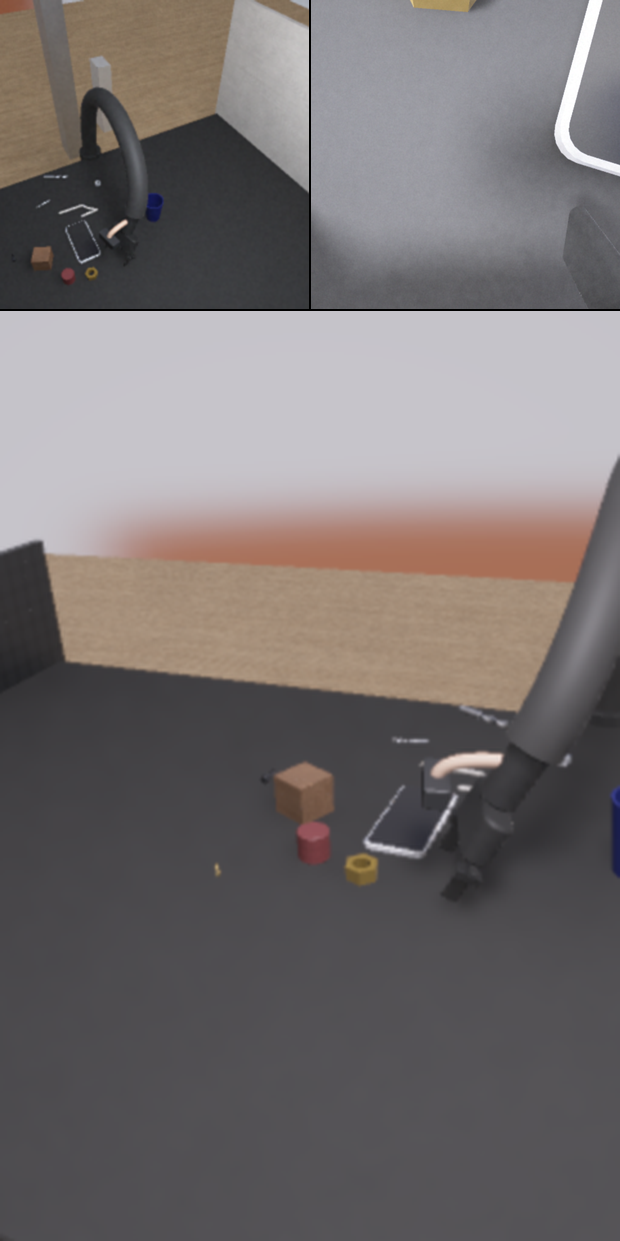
**What is the distance between pixel (x=537, y=81) and pixel (x=482, y=157), measured point to point?
Options: 0.06 meters | 0.03 meters | 0.11 meters | 0.19 meters**
0.03 meters

**how far is it pixel (x=408, y=208) to pixel (x=506, y=167)
In meters, please. A rough figure will do.**
0.03 meters

**I'd like the distance from the camera to pixel (x=485, y=1).
Options: 0.23 meters | 0.49 meters | 0.11 meters**
0.11 meters

**How far away does pixel (x=506, y=167) sit from the point where this was shot?
Options: 0.20 meters | 0.10 meters**
0.10 meters

**Determine whether pixel (x=533, y=201) is positioned at a distance of less than 0.06 meters from the camera.
Options: No | Yes**
No

**Is pixel (x=537, y=81) less than 0.07 meters from the camera?
Options: No | Yes**
No

